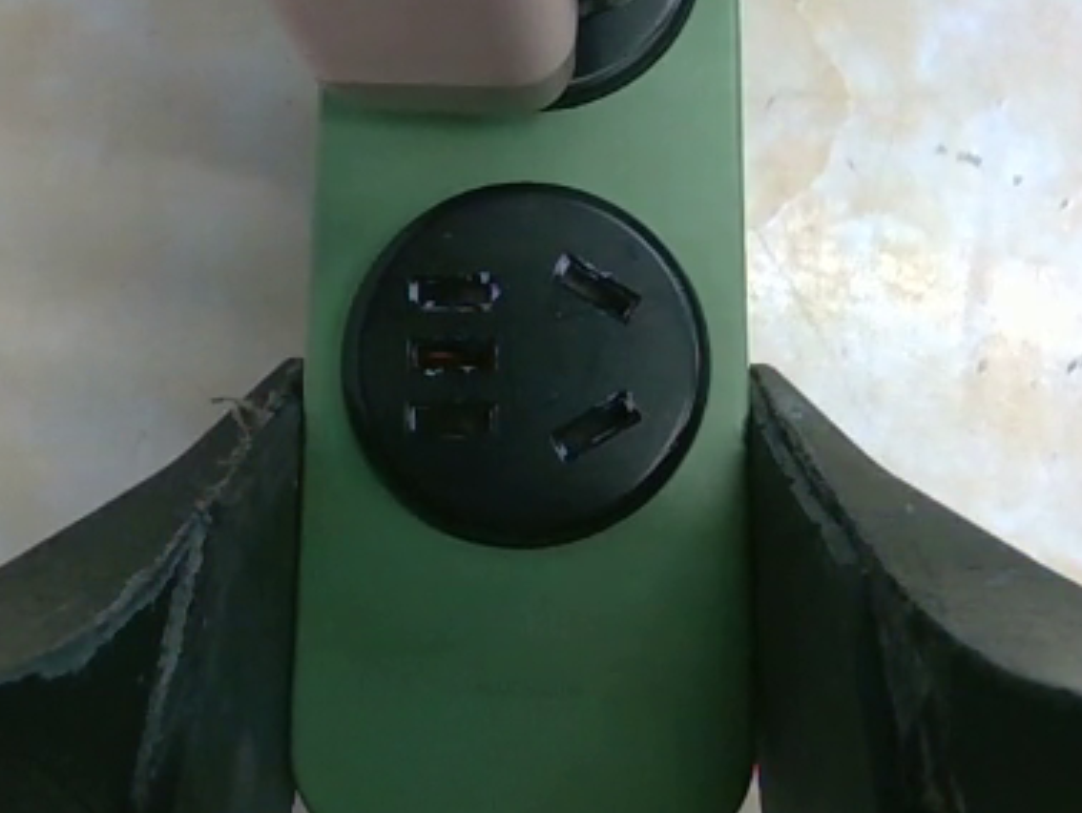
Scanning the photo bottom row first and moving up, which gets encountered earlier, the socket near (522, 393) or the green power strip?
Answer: the green power strip
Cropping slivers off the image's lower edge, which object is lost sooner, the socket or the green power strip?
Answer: the green power strip
